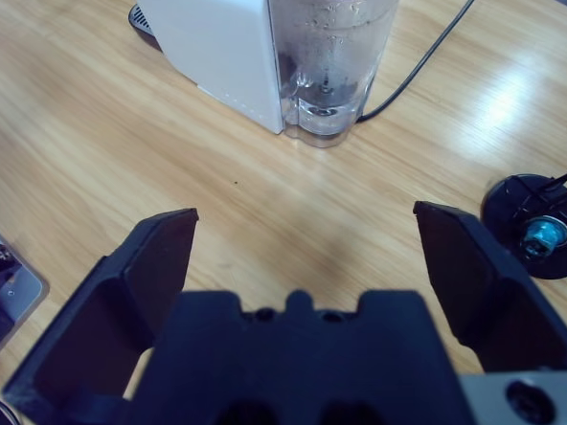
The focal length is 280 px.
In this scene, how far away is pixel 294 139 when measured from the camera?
33.1 centimetres

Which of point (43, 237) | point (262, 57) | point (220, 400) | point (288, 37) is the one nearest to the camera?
point (220, 400)

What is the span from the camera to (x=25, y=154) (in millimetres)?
348

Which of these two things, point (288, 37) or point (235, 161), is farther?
point (235, 161)

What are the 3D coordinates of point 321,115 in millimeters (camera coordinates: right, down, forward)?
(37, -93, 276)

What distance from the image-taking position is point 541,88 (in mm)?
331

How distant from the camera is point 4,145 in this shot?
13.96 inches

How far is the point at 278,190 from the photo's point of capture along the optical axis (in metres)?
0.31

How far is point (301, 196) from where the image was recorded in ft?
1.00

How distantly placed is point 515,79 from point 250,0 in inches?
13.36

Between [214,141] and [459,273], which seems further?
[214,141]

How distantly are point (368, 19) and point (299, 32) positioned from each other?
46mm

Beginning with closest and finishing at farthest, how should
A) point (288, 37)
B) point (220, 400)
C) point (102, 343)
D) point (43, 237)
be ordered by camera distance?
point (220, 400) < point (102, 343) < point (288, 37) < point (43, 237)

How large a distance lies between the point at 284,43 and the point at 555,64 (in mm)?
373

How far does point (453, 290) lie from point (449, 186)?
9.86 inches

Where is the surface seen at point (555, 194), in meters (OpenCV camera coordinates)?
(0.278, -0.018, 0.274)

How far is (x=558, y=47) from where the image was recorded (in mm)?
351

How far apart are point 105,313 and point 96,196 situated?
298 millimetres

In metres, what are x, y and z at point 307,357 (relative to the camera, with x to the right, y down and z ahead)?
(0.004, 0.024, 0.046)

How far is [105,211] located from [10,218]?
111 mm

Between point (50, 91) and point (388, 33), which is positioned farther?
point (50, 91)

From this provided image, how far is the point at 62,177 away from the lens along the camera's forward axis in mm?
333

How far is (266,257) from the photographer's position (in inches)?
11.21
